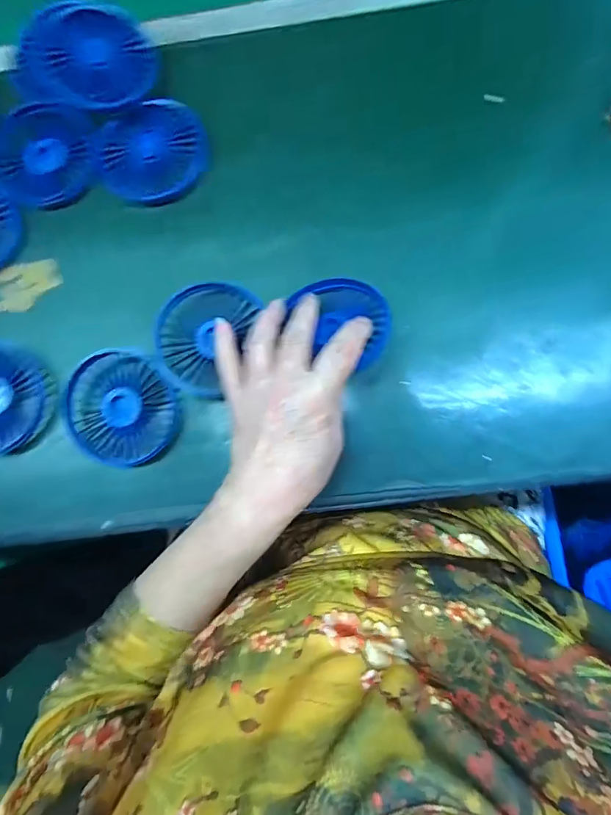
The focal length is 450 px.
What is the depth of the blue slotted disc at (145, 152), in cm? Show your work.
Edge pixels: (94, 152), (209, 152)
True span ≈ 9.4 cm
Span in the image = 209 − 94 = 115 px
Depth = focal length × true span ÷ span in the image = 450 × 9.4 ÷ 115 = 36.8 cm
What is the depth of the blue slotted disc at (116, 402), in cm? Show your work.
Edge pixels: (64, 408), (182, 408)
True span ≈ 9.1 cm
Span in the image = 182 − 64 = 118 px
Depth = focal length × true span ÷ span in the image = 450 × 9.1 ÷ 118 = 34.7 cm
